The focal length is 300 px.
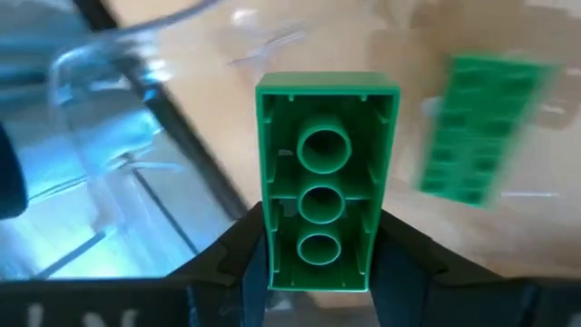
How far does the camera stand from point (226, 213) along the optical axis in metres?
0.264

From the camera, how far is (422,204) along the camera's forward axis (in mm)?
170

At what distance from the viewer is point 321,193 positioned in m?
0.088

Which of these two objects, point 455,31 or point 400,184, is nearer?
point 455,31

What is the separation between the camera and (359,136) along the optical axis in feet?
0.280

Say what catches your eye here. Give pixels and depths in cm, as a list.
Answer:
- green block (324, 182): 7.6 cm

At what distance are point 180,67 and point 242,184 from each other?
0.100 meters

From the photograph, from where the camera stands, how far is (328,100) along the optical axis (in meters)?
0.082

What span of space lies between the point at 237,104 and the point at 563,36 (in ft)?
0.553

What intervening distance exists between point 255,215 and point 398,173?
4.31 inches

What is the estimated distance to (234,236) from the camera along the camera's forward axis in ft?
0.241

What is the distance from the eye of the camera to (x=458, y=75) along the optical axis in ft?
0.370

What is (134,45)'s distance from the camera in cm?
22.3

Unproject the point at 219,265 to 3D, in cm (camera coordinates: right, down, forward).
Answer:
(-1.4, 2.1, 6.0)

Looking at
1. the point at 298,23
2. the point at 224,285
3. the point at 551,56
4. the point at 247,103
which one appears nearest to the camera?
the point at 224,285

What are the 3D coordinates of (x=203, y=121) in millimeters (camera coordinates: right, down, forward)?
(-66, -31, 226)

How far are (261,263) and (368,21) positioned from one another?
0.124 meters

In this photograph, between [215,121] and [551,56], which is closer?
[551,56]
